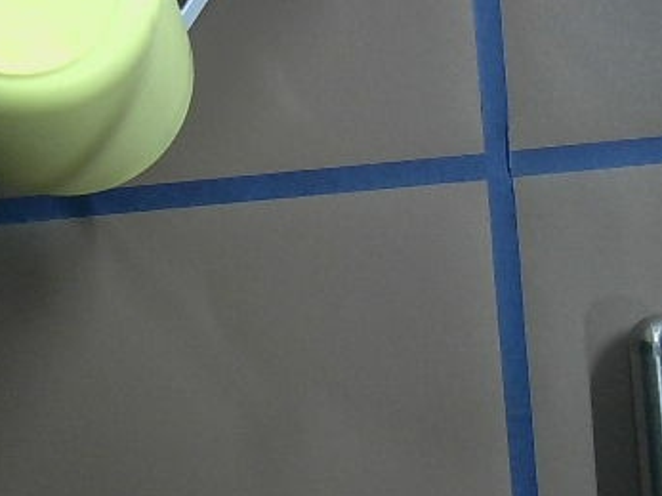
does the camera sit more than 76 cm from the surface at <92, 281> No
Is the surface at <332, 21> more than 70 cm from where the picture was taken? No
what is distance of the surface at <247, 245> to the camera About 33.5 cm
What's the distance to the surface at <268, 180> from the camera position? About 33.5 cm
